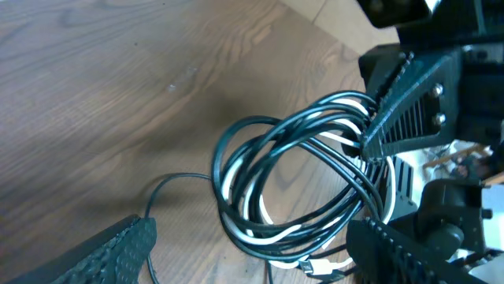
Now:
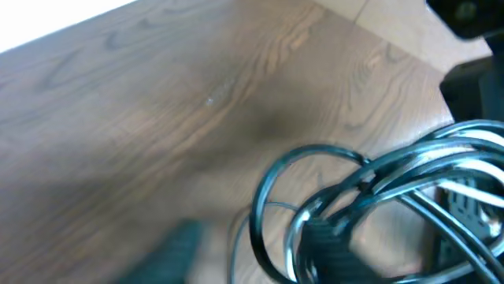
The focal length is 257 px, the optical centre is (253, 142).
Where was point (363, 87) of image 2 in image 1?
[318, 83]
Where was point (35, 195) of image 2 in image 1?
out of view
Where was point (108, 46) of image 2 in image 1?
[62, 23]
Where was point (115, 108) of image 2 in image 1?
[70, 88]
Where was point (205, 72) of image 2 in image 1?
[168, 59]
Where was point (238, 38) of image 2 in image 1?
[202, 27]
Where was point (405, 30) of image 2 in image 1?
[357, 33]
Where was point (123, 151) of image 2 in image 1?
[79, 132]
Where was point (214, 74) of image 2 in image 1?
[177, 61]
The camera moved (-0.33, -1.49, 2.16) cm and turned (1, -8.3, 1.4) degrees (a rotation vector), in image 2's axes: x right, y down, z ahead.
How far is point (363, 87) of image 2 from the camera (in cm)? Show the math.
In image 1: (318, 83)
Lens distortion: small
Corrected for the turn = (318, 83) rotated by (-1, 8.3, -1.4) degrees = (358, 83)
Shift in x = 358 − 363 = -5 px, too small to triangulate
Depth by eye ≈ 58.5 cm
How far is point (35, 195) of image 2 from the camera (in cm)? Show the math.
In image 1: out of view, so can't triangulate
Depth by eye ≈ 30.3 cm
